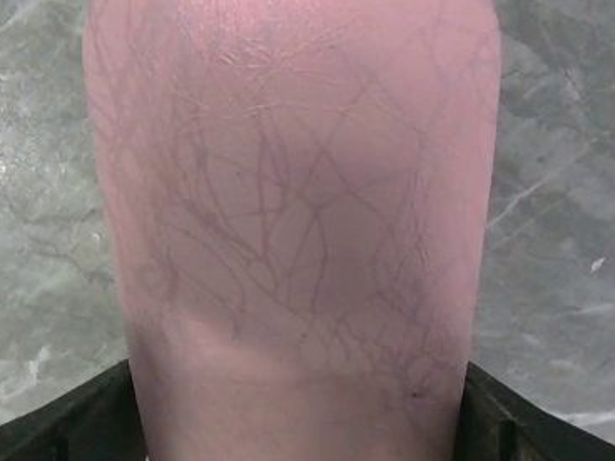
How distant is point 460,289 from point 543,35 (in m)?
0.050

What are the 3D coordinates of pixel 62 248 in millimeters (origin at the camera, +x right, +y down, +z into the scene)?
(-50, 4, 136)

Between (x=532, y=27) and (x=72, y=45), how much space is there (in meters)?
0.082

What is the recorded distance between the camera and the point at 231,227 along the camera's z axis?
98mm

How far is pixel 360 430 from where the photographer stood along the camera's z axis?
0.111 metres

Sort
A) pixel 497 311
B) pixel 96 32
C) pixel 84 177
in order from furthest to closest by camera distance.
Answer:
pixel 497 311 > pixel 84 177 > pixel 96 32

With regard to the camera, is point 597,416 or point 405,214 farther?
point 597,416

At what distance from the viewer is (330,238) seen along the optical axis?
0.098m

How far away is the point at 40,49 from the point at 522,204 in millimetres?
97

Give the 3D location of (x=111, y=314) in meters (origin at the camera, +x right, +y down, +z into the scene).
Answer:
(-0.043, 0.019, 0.144)

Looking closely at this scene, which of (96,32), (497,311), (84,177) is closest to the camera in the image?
(96,32)

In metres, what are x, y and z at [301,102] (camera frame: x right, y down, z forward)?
(-0.001, -0.017, 0.091)

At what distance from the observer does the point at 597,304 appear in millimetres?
151

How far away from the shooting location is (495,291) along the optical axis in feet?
0.483

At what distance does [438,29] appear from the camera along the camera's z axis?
0.091 m

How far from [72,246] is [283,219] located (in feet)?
0.195

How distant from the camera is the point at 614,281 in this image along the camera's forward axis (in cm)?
14.8

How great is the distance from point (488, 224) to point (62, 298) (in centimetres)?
9.2

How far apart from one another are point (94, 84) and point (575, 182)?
0.313 feet

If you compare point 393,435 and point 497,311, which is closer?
point 393,435

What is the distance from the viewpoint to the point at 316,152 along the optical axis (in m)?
0.093

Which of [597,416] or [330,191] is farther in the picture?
[597,416]

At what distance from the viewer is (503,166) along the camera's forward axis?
0.438ft
